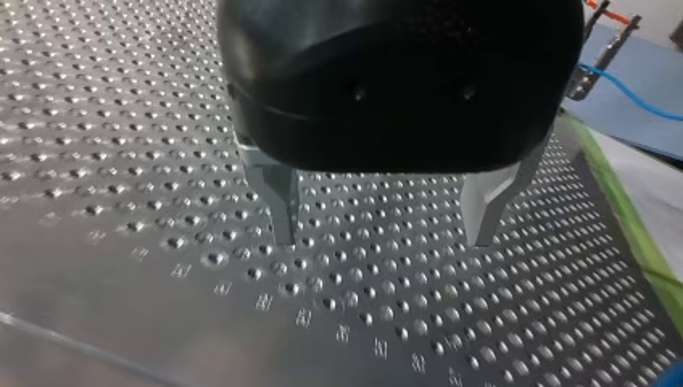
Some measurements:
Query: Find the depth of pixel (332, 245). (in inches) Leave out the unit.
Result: 11.0
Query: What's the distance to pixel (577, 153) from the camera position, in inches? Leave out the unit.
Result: 24.8
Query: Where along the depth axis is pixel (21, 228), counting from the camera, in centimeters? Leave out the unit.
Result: 20.6
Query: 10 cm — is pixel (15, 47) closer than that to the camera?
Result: No
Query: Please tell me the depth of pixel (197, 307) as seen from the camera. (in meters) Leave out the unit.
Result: 0.210
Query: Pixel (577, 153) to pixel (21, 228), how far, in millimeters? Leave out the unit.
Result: 609
